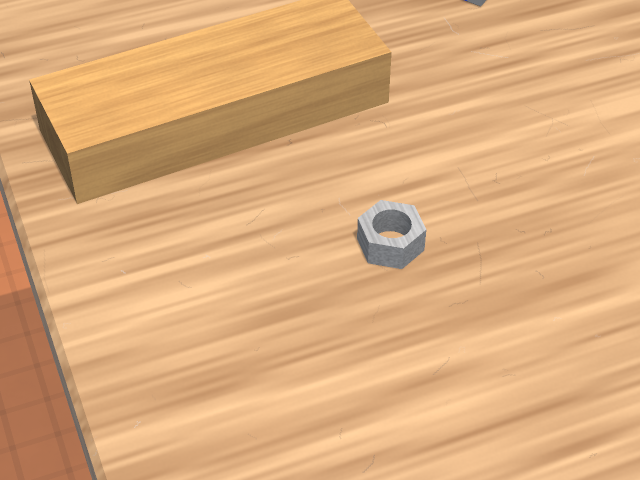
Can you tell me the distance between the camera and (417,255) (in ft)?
1.120

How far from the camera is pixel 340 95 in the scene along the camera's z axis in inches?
14.68

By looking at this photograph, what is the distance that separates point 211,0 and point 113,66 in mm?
65

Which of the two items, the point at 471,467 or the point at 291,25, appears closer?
the point at 471,467

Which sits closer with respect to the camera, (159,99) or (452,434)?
(452,434)

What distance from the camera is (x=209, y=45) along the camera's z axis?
37.2cm

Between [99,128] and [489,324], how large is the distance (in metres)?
0.117

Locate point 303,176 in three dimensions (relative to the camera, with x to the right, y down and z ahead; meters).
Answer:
(-0.005, -0.018, 0.363)

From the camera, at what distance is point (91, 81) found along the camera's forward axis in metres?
0.361

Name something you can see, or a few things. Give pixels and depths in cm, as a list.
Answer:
- block (209, 94): 35.7 cm

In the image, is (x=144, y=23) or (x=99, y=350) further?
(x=144, y=23)

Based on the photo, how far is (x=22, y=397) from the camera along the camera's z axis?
1.469 meters

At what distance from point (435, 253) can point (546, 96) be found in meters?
0.074

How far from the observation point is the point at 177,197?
0.357 meters

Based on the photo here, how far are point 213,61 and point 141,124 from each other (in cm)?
3.2

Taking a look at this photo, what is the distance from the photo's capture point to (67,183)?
359 mm

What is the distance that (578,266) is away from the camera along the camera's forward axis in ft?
1.115

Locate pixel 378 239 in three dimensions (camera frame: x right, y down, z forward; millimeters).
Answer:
(15, 0, 335)
